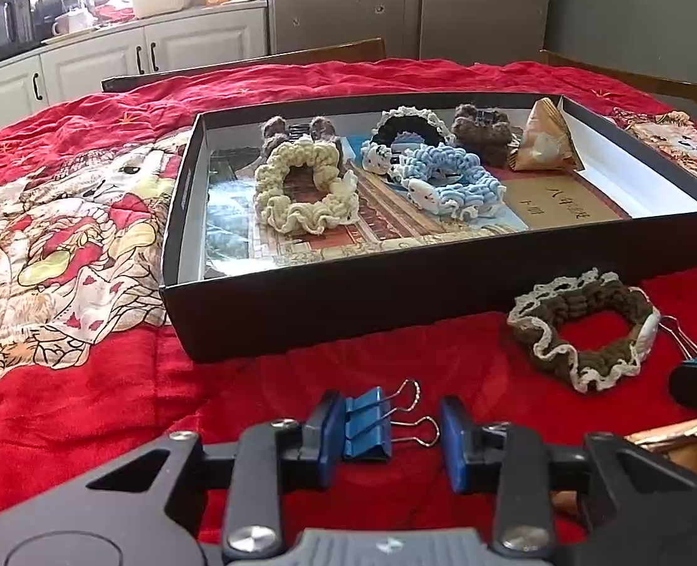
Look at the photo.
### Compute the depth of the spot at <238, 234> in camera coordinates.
251 mm

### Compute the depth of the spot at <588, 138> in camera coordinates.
347 mm

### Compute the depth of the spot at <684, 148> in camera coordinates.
387 mm

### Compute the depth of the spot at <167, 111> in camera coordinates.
443 mm

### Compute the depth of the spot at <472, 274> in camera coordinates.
190 mm

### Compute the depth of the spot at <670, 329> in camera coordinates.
191 mm

